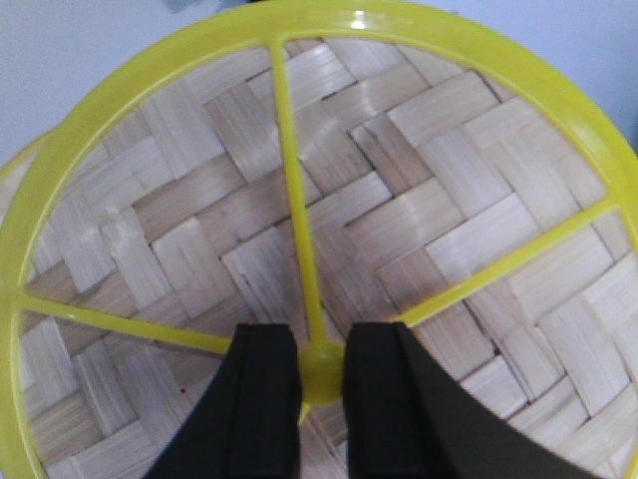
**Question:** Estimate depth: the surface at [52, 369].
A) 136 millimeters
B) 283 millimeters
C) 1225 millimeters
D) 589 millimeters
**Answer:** A

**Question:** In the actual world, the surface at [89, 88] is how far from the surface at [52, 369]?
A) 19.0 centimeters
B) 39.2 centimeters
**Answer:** B

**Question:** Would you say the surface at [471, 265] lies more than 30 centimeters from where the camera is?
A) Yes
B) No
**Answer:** B

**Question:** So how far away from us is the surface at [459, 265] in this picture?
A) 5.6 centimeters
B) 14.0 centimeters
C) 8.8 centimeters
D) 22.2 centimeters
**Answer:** B

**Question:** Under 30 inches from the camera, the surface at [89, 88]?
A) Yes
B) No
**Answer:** A

